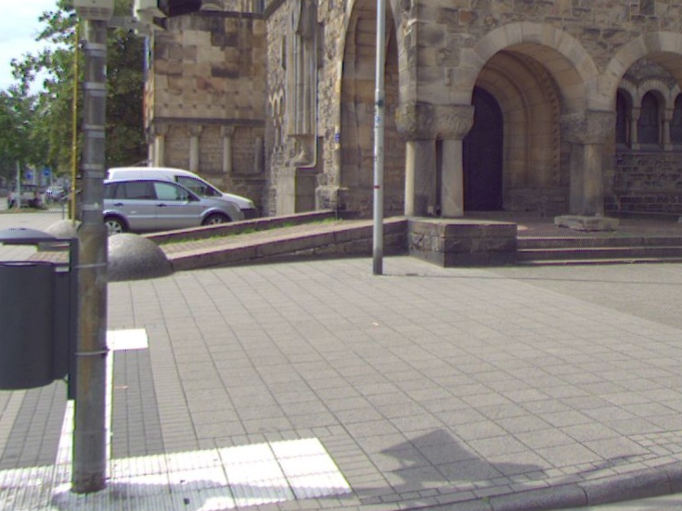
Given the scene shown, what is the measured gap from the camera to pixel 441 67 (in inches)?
602

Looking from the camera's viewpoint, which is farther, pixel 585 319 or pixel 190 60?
pixel 190 60

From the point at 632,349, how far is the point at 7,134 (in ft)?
155

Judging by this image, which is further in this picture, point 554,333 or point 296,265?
point 296,265

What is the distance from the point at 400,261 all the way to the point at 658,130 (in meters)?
13.5

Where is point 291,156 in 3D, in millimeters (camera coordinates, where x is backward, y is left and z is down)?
(-26363, 1389, -2738)

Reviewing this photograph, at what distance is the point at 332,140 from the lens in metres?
21.2

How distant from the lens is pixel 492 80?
2203 cm

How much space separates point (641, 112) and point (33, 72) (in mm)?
37450

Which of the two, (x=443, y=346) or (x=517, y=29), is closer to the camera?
(x=443, y=346)

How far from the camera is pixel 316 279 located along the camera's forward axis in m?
12.2

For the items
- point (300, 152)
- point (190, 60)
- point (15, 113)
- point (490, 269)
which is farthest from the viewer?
point (15, 113)

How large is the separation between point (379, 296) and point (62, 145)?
3578cm

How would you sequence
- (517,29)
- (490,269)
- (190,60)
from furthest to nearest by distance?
(190,60) → (517,29) → (490,269)

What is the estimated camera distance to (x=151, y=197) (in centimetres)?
2266

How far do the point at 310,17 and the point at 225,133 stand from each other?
28.2 feet

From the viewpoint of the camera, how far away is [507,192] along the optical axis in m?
22.5

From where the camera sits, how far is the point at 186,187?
22877 mm

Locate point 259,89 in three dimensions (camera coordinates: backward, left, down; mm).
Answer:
(-30317, 2682, -5269)

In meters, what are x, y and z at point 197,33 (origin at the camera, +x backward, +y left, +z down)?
(-29.69, 4.63, -6.88)

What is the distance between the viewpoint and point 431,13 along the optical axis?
1517 centimetres

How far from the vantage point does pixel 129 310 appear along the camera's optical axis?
10.1 m

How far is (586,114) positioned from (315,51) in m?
8.80
